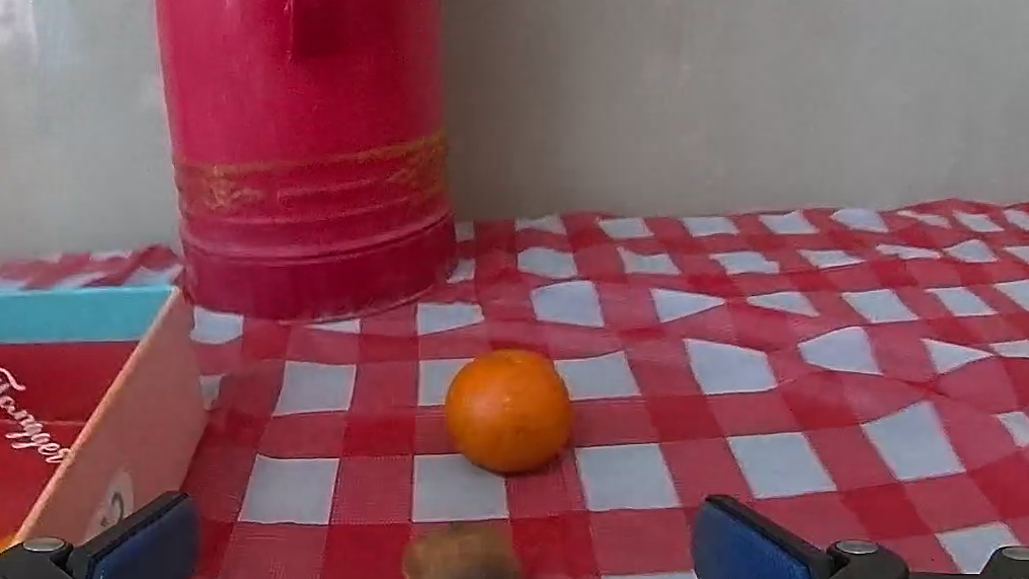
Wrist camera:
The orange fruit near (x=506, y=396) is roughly 4 centimetres across.
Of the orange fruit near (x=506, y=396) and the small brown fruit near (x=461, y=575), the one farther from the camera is the orange fruit.
